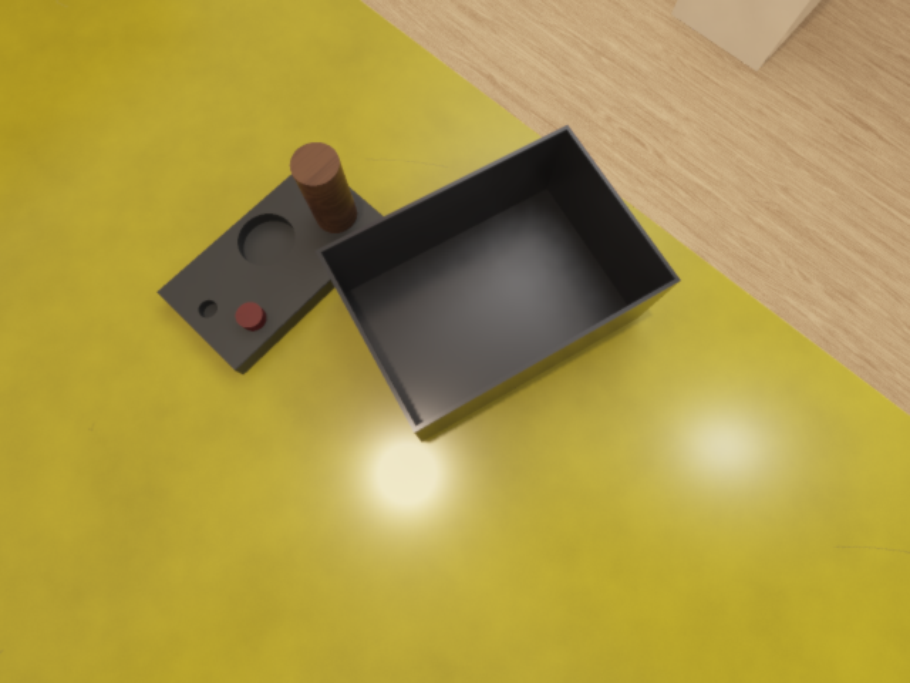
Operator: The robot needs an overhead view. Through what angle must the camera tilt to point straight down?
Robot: approximately 15°
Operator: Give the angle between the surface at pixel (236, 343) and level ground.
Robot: approximately 0°
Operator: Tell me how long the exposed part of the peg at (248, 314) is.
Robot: approximately 8 mm
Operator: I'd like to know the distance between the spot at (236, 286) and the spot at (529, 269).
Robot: approximately 188 mm
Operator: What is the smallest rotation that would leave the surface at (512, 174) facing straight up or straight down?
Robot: approximately 90°
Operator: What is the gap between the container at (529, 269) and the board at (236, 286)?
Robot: approximately 5 mm
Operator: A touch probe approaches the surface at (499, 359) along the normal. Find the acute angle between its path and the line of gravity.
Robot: approximately 0°
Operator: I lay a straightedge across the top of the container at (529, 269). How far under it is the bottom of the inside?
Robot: approximately 63 mm
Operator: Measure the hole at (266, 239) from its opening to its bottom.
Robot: approximately 10 mm
